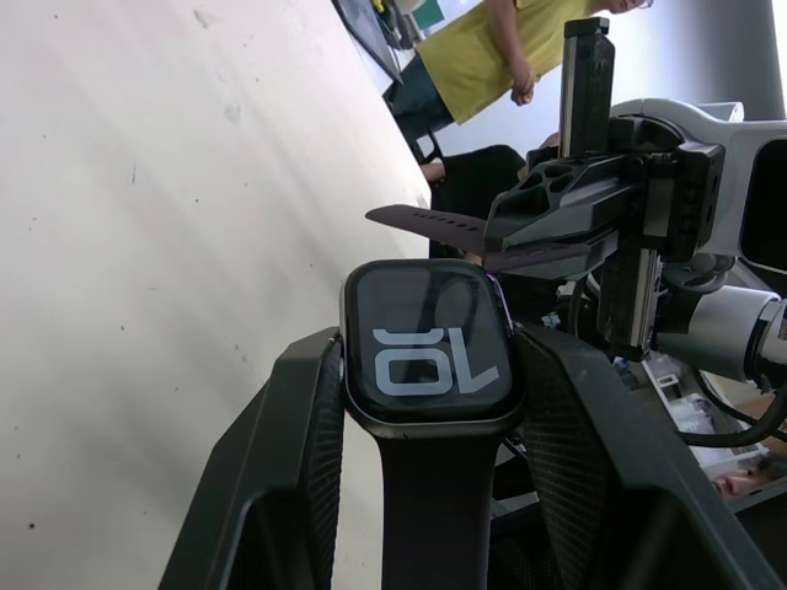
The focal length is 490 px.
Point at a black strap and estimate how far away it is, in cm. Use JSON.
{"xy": [438, 479], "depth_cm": 9.0}
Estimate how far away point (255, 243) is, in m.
0.216
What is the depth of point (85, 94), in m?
0.163
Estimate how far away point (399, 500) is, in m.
0.090
